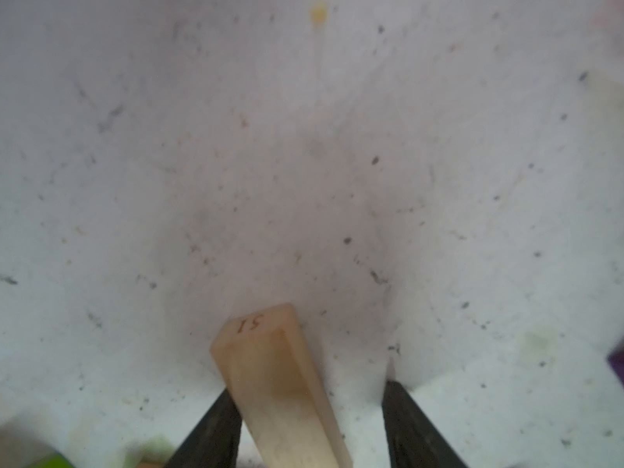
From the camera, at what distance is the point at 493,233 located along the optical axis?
0.257ft

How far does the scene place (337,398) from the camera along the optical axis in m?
0.096

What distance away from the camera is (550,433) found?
95 mm

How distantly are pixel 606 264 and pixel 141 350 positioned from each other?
156 millimetres

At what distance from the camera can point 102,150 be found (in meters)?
0.078

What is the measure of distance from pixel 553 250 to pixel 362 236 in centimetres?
5.7

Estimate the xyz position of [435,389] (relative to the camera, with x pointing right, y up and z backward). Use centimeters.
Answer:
(4.5, -5.3, -9.3)

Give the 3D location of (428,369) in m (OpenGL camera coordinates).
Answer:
(0.041, -0.045, -0.091)

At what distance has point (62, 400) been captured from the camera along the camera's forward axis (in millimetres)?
102

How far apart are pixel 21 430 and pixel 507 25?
0.216 m

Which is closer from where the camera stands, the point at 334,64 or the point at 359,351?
the point at 334,64

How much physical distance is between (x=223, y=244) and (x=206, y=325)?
0.029m

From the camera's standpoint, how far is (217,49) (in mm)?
71

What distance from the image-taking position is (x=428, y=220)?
0.257 feet

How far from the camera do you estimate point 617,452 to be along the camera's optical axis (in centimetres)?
9.5

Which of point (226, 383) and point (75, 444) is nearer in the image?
point (226, 383)

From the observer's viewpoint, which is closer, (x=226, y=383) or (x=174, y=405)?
(x=226, y=383)
